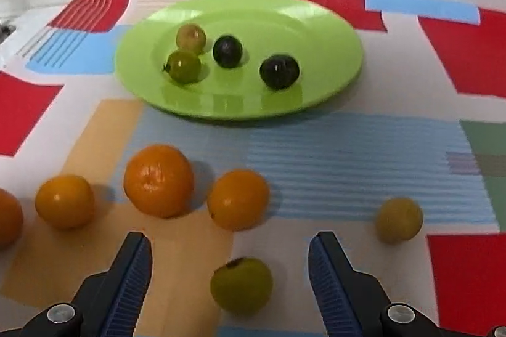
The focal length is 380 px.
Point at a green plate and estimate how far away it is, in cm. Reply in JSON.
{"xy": [318, 38], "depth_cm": 33.9}
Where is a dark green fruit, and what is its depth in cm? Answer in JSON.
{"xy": [277, 69], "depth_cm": 27.6}
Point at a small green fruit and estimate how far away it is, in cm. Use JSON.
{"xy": [243, 283], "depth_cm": 15.9}
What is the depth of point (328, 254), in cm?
10.0
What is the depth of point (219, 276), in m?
0.164
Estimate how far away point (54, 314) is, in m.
0.072
